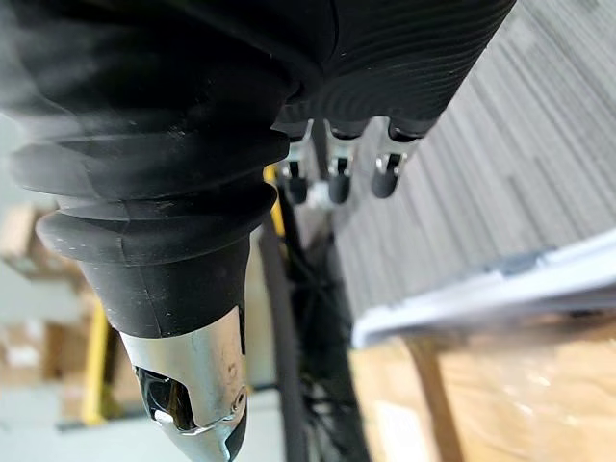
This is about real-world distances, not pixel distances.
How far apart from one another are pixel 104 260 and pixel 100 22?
0.138ft

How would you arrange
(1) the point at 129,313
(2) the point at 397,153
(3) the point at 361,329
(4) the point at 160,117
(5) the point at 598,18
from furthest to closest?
(5) the point at 598,18 > (3) the point at 361,329 > (2) the point at 397,153 > (1) the point at 129,313 > (4) the point at 160,117

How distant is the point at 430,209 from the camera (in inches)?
36.14

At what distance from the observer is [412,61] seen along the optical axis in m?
0.073

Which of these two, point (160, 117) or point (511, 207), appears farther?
point (511, 207)

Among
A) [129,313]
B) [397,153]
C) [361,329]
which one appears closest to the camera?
[129,313]

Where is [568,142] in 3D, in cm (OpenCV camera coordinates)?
(52.3, -19.6, 56.3)

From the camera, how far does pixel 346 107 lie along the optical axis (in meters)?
0.092

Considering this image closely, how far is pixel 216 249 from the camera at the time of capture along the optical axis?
0.213 ft

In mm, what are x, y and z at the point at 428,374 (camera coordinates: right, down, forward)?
(104, 107, 236)

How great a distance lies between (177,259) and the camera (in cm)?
6.3

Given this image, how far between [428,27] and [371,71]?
0.63 inches

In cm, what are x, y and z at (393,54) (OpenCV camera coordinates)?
(2.2, -4.6, 7.0)

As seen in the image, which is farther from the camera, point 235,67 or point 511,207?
point 511,207

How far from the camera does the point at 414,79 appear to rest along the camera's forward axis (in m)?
0.081

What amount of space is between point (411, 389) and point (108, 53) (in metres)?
0.273

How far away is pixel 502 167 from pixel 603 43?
0.271 metres

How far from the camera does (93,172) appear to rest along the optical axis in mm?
50

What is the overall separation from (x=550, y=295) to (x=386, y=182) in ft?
0.368

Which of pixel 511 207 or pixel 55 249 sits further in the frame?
pixel 511 207

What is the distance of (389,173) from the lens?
16.0cm

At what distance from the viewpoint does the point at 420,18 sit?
0.061 metres

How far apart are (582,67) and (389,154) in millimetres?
677
